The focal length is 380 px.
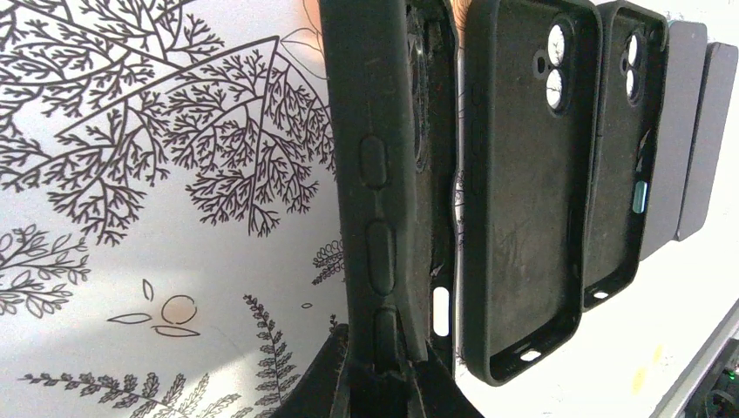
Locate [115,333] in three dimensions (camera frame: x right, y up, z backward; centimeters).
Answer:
(-5.5, -2.7, -8.0)

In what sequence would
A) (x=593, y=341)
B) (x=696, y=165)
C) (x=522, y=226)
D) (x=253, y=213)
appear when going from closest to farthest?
(x=253, y=213) → (x=522, y=226) → (x=593, y=341) → (x=696, y=165)

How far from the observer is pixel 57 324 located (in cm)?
7.4

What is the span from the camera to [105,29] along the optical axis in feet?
0.232

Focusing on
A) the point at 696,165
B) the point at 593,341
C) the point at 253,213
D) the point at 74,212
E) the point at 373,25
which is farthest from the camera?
the point at 696,165

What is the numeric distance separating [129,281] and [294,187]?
4.3cm

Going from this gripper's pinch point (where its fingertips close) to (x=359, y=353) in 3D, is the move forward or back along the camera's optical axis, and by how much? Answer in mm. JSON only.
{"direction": "back", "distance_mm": 35}

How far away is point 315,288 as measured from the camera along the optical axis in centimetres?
10.8

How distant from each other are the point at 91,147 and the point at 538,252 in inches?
6.55

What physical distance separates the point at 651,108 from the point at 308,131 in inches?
8.48

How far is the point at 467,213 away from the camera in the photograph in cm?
13.3

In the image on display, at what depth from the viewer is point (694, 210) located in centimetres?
30.3

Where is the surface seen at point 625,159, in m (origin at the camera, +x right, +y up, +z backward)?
(0.143, 0.027, -0.210)

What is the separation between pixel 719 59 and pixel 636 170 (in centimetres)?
13.4

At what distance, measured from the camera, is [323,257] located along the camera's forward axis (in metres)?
0.108

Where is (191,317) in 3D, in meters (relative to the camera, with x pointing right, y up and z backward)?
(-0.042, -0.026, -0.088)

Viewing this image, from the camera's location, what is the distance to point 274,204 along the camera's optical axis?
96 mm

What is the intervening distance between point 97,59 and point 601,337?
291 mm

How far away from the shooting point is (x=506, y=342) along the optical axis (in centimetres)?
16.4

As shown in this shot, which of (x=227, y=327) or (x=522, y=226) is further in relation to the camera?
(x=522, y=226)

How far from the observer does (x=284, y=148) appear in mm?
96

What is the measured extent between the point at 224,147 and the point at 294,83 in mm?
24

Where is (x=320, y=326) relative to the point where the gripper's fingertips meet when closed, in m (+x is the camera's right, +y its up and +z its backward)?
(-0.017, -0.001, -0.016)

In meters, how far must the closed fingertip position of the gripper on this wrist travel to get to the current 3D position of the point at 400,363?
0.037

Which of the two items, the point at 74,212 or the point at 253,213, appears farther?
the point at 253,213

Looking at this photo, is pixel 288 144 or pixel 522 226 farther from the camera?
pixel 522 226

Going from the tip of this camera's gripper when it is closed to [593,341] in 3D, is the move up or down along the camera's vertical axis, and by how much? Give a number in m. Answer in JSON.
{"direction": "down", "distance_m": 0.051}
